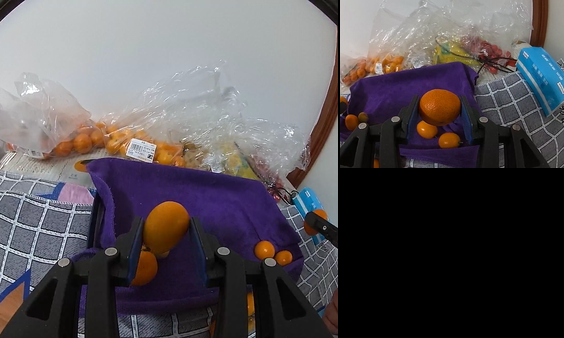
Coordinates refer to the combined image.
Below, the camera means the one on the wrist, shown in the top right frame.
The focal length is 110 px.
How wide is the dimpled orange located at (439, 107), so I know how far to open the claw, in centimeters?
The span of the dimpled orange located at (439, 107) from edge to edge is 3.8 cm.
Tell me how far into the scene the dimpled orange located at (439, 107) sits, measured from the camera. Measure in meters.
Measured from the camera, the dimpled orange located at (439, 107) is 0.094 m away.
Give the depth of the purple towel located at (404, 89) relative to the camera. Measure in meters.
The purple towel located at (404, 89) sits 0.286 m from the camera.
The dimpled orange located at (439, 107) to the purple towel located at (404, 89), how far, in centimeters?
The distance of the dimpled orange located at (439, 107) from the purple towel located at (404, 89) is about 21.4 cm.
